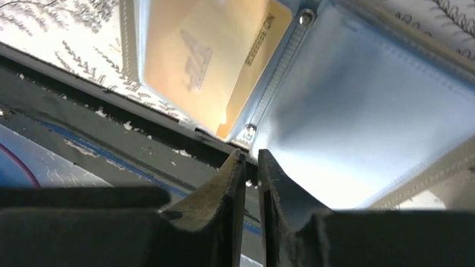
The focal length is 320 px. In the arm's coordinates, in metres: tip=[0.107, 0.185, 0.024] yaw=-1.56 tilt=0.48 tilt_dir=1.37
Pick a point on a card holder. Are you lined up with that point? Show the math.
Card holder: at (297, 72)
Spot straight below the gripper: (266, 132)
Error right in the picture ≈ 0.013 m
Error up in the picture ≈ 0.044 m
Picture right, in the arm's axes = (cos(yaw), sin(yaw)) = (cos(-1.56), sin(-1.56)) = (0.011, -1.000)
Picture up, in the arm's axes = (-sin(yaw), cos(yaw)) = (1.000, 0.011)
Move = error right × picture right + error up × picture up = 0.013 × (0.011, -1.000) + 0.044 × (1.000, 0.011) = (0.044, -0.013) m
Target = tip + move = (0.107, 0.185) + (0.044, -0.013) = (0.151, 0.172) m
Length of the move = √(0.044² + (-0.013)²) = 0.046 m
Lined up (within 0.02 m)? 0.046 ≥ 0.02, so no
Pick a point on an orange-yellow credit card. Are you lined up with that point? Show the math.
Orange-yellow credit card: at (218, 24)
Spot straight below the gripper: (266, 132)
Error right in the picture ≈ -0.017 m
Error up in the picture ≈ 0.059 m
Picture right, in the arm's axes = (cos(yaw), sin(yaw)) = (cos(-1.56), sin(-1.56)) = (0.011, -1.000)
Picture up, in the arm's axes = (-sin(yaw), cos(yaw)) = (1.000, 0.011)
Move = error right × picture right + error up × picture up = -0.017 × (0.011, -1.000) + 0.059 × (1.000, 0.011) = (0.059, 0.018) m
Target = tip + move = (0.107, 0.185) + (0.059, 0.018) = (0.166, 0.203) m
Length of the move = √(0.059² + 0.018²) = 0.062 m
Lined up (within 0.02 m)? 0.062 ≥ 0.02, so no
